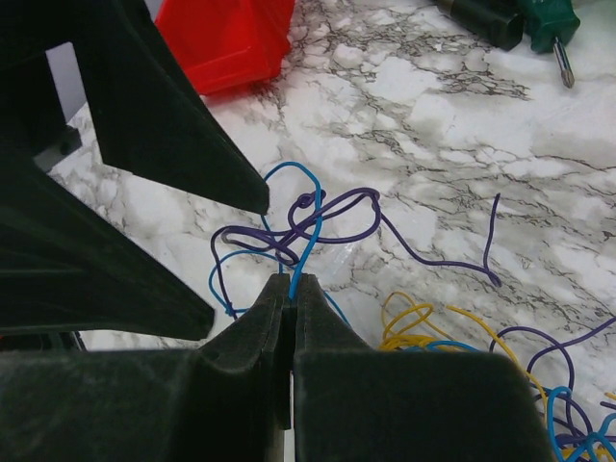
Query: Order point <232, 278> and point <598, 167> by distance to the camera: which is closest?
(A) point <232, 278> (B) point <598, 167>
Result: B
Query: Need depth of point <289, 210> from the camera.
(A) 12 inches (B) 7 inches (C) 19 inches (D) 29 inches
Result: A
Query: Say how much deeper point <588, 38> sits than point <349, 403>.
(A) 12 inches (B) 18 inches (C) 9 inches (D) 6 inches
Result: C
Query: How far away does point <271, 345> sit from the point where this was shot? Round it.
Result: 3 inches
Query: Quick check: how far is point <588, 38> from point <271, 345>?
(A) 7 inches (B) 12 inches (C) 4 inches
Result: B
